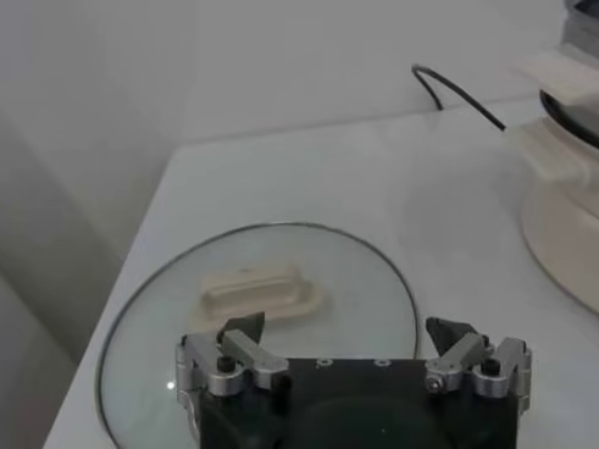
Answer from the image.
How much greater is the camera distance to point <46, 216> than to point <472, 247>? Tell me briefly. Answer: Roughly 30.3 cm farther from the camera.
